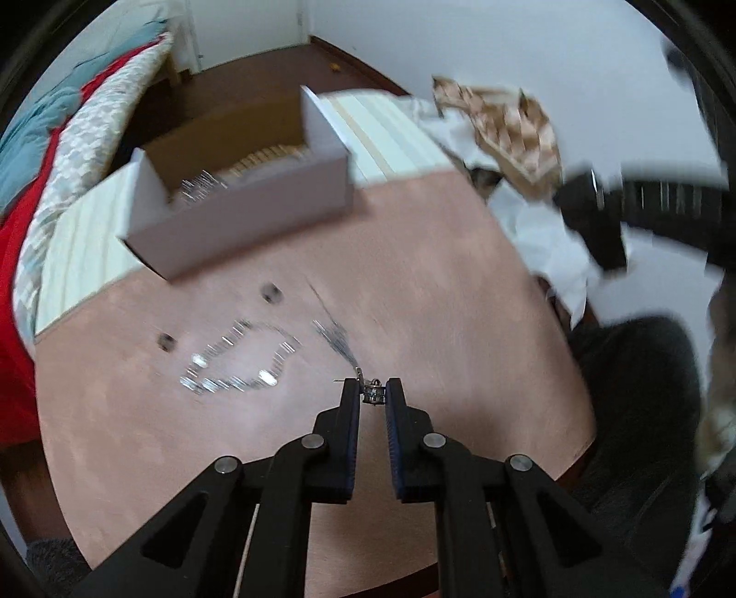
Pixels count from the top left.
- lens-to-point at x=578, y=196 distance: 11.7 cm
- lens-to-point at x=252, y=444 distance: 16.9 cm
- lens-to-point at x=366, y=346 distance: 20.3 cm
